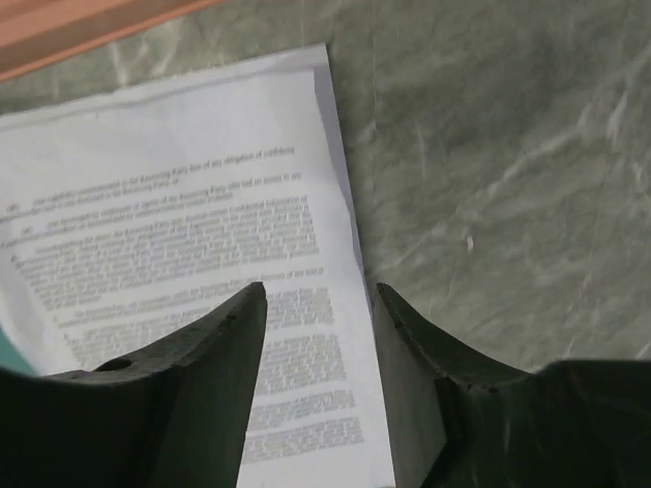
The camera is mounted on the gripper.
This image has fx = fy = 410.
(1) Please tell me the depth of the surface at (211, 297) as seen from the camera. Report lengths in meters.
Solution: Looks like 0.241 m.
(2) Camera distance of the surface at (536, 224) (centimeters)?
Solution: Roughly 21.9 cm from the viewpoint.
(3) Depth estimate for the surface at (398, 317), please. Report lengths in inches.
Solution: 4.2 in from the camera.
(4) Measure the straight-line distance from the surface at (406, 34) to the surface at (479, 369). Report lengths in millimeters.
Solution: That's roughly 159 mm.
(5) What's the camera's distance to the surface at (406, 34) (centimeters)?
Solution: I'd say 18.1 cm.
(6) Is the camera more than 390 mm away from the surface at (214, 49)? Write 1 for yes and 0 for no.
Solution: 0
